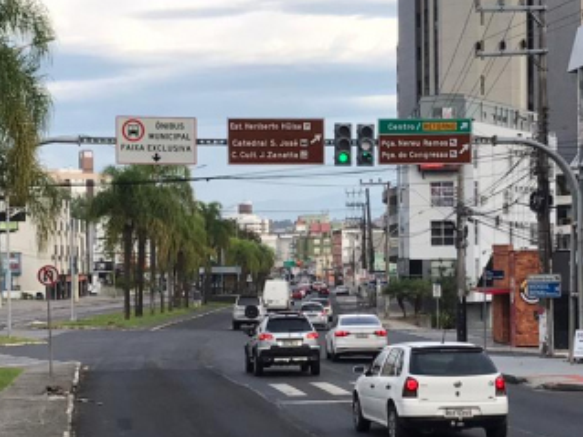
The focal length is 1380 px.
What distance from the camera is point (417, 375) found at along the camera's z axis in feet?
69.1

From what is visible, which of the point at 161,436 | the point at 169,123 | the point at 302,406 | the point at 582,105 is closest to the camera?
the point at 161,436

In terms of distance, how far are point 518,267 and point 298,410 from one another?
29.3 m

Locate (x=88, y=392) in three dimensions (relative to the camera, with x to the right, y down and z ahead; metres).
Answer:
(-4.99, 4.28, 34.11)

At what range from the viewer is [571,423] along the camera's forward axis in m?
24.8

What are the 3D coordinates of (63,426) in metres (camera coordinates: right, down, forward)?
(-4.08, 3.72, 24.74)

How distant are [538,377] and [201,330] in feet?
143

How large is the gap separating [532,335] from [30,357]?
19.9 metres

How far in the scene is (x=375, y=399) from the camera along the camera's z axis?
22.6 m

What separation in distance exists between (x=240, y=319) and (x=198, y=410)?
167 feet

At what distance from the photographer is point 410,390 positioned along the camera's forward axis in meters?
21.0

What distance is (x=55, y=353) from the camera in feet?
174

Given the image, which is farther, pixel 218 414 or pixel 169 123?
pixel 169 123

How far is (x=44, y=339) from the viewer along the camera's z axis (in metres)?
65.8

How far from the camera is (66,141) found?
122 feet

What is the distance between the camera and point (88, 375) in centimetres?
4040

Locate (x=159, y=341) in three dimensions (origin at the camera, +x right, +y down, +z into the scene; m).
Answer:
(-6.11, 5.71, 64.47)

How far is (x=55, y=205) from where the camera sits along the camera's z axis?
3833 cm

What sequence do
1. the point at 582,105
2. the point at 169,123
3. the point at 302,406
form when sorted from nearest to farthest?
1. the point at 302,406
2. the point at 169,123
3. the point at 582,105

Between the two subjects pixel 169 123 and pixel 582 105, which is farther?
pixel 582 105

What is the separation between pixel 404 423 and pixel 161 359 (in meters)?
29.2

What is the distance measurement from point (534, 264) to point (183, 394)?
85.8 ft
